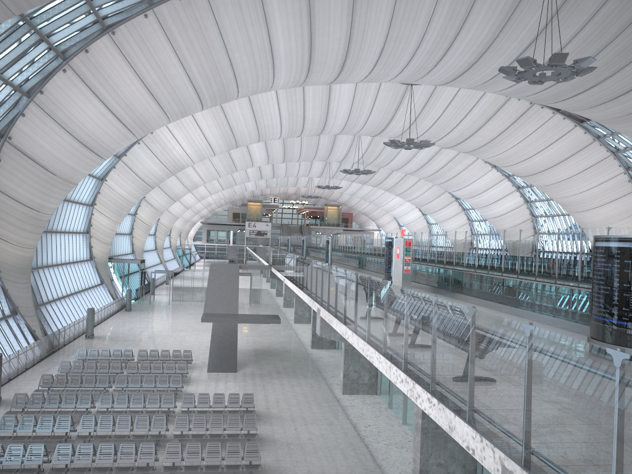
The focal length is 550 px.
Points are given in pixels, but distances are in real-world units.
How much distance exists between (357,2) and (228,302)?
51.6 feet

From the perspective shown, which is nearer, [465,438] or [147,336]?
[465,438]

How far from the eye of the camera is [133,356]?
2746cm

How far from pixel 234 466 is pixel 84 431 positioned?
17.3 feet

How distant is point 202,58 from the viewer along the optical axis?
26.5 metres

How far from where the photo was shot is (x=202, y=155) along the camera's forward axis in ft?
156

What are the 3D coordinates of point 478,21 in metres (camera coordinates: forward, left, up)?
(27.53, -8.15, 10.85)

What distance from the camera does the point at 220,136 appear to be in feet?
150

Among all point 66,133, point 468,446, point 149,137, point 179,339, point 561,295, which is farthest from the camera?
point 149,137

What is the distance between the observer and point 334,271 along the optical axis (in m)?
11.9

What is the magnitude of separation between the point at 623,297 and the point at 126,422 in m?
14.9

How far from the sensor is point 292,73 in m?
30.5

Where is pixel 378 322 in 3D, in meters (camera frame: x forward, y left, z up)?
(8.19, -0.93, -1.28)

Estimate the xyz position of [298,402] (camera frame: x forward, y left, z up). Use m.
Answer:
(22.18, 0.71, -6.72)

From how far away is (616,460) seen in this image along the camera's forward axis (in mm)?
3067

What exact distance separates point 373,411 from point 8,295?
63.5 feet

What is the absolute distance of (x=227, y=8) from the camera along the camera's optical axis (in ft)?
80.2

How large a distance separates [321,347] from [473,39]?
1963 centimetres

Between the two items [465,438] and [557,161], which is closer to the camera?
[465,438]

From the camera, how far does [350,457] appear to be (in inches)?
660

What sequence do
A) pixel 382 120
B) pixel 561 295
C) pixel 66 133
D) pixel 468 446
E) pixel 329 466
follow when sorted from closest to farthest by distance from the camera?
1. pixel 468 446
2. pixel 561 295
3. pixel 329 466
4. pixel 66 133
5. pixel 382 120

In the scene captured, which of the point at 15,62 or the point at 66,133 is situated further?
the point at 66,133

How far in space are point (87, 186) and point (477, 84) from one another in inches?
1119
